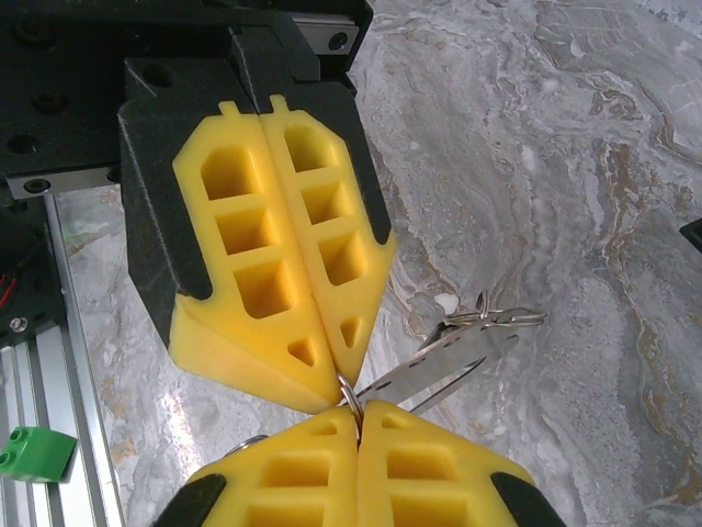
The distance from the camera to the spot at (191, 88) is 3.3in.
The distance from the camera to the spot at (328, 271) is 4.0in.
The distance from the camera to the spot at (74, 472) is 12.8in.
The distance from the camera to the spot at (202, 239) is 3.1in.
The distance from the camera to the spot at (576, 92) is 18.1in.
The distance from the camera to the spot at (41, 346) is 15.0in.
